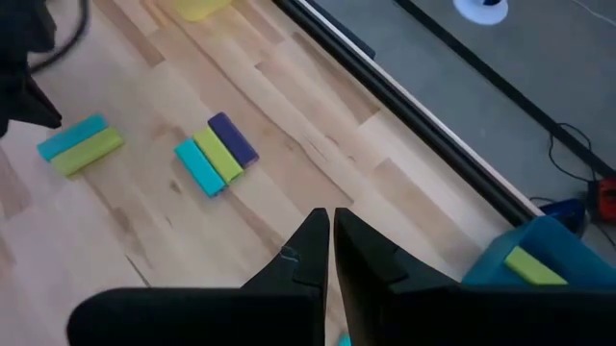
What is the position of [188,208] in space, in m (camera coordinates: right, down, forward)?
(-0.137, 0.043, 0.361)

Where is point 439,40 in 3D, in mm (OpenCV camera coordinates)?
(671, -660, 1575)

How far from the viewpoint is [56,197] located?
1.164ft

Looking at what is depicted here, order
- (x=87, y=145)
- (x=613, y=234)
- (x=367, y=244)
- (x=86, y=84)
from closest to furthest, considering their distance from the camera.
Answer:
(x=367, y=244) → (x=87, y=145) → (x=86, y=84) → (x=613, y=234)

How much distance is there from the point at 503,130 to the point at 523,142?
9.7 centimetres

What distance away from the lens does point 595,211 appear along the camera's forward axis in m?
1.25

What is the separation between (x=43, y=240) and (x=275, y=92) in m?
0.32

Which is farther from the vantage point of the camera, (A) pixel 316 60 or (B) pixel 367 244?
(A) pixel 316 60

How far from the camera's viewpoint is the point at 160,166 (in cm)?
37.6

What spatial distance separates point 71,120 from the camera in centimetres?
39.0

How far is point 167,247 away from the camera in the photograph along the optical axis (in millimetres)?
344

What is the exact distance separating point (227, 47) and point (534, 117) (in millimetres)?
1541

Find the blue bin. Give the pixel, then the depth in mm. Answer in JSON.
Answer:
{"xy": [539, 255], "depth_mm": 351}

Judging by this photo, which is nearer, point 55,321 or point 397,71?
point 55,321

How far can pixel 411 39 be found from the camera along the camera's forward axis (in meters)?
1.57

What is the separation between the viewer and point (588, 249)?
30.3cm

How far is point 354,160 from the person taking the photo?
0.40 metres

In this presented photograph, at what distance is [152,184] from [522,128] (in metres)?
1.58
